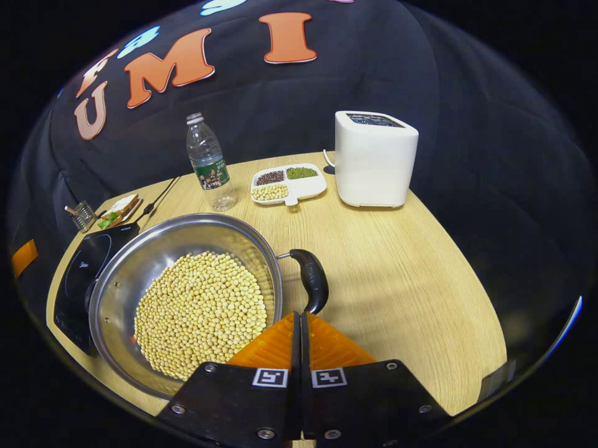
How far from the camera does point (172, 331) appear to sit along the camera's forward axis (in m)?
0.178

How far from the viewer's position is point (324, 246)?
0.935 ft

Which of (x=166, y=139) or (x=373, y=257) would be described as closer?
(x=373, y=257)

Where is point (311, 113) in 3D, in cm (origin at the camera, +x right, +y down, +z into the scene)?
(4.2, -41.7, 56.7)

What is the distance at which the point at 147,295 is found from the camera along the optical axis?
0.720 feet

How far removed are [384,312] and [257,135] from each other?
2.170 ft

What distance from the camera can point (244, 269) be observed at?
24.9cm

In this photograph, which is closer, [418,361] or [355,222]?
[418,361]

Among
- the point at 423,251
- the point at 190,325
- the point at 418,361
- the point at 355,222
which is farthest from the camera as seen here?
the point at 355,222

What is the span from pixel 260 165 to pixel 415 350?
1.903 ft

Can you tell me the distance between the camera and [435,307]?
0.591ft

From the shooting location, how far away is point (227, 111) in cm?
52.4

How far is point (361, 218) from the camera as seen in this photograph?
1.061 feet

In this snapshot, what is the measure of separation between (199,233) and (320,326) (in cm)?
22.0

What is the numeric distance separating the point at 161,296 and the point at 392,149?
41.5 cm

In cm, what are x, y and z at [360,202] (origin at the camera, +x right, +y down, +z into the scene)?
(10.6, -4.2, 32.7)

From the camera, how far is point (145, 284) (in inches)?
9.02

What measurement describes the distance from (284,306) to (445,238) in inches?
10.76

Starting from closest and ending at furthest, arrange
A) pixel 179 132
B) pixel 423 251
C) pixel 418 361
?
pixel 418 361
pixel 423 251
pixel 179 132

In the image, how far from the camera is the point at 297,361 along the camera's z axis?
7.7cm

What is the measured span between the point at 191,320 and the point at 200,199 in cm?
34.2

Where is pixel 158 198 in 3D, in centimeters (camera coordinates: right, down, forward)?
(-42.1, -9.1, 48.4)

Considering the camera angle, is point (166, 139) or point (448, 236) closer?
point (448, 236)
